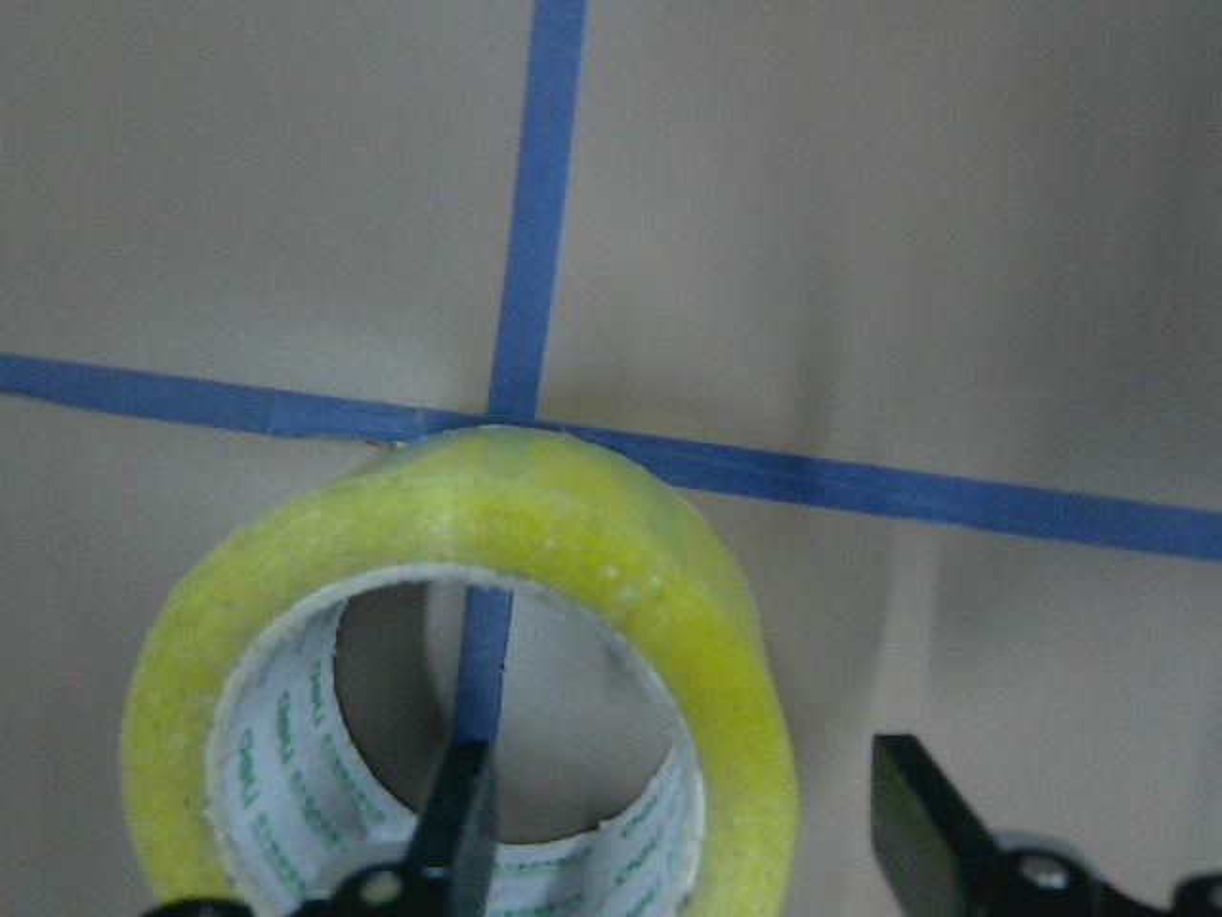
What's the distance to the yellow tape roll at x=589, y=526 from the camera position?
134 millimetres
